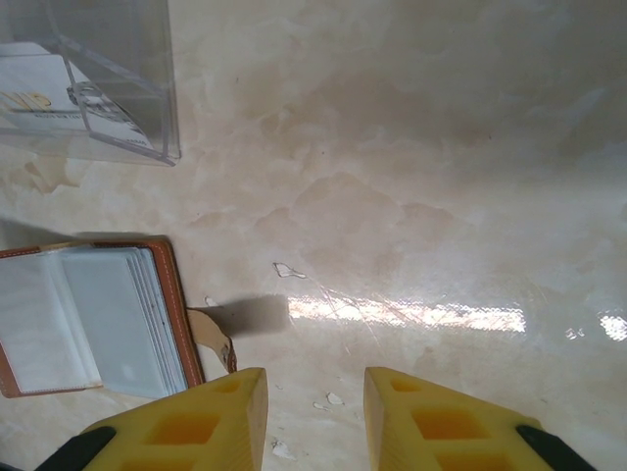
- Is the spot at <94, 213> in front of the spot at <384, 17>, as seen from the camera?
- No.
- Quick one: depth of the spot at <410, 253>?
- 158 mm.
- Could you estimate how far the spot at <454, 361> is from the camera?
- 166 mm.
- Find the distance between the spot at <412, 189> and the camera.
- 150 mm.
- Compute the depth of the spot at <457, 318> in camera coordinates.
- 159 mm.
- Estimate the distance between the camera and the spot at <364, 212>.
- 160 mm.
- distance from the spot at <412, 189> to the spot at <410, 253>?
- 26 mm.
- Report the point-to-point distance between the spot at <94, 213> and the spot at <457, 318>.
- 205 mm.
